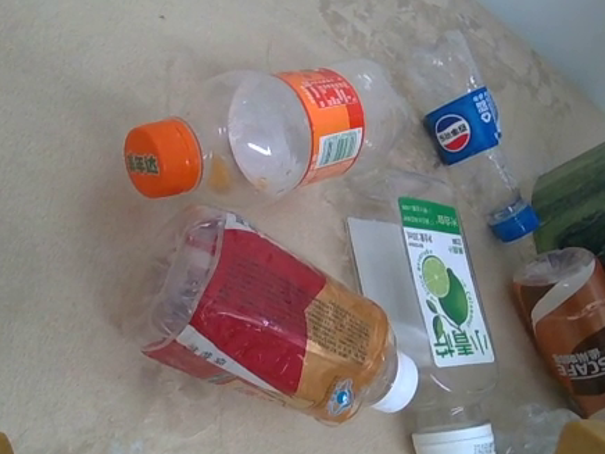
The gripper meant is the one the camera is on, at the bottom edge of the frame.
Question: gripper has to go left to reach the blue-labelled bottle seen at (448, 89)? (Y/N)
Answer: N

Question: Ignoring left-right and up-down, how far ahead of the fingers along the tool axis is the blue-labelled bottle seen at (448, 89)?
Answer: 13.1 inches

